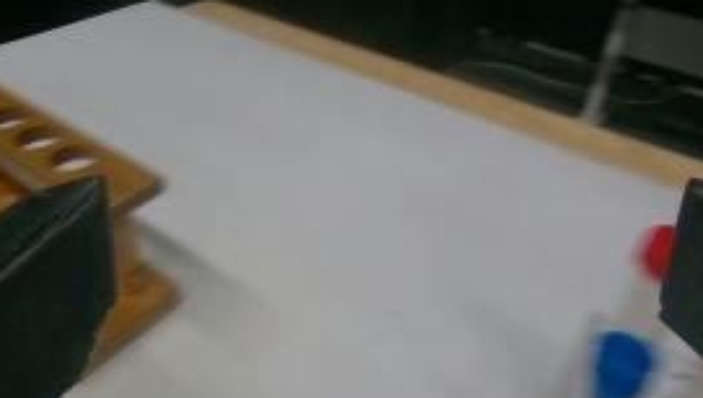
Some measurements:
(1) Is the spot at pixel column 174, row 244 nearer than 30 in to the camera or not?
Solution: yes
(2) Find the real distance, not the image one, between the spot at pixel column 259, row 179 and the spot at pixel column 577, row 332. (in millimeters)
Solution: Estimated: 228 mm.
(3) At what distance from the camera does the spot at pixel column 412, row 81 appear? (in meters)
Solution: The spot at pixel column 412, row 81 sits about 0.596 m away.
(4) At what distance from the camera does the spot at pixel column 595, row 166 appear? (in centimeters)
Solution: I'd estimate 45.4 cm.
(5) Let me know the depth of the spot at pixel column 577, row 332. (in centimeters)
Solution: About 31.8 cm.
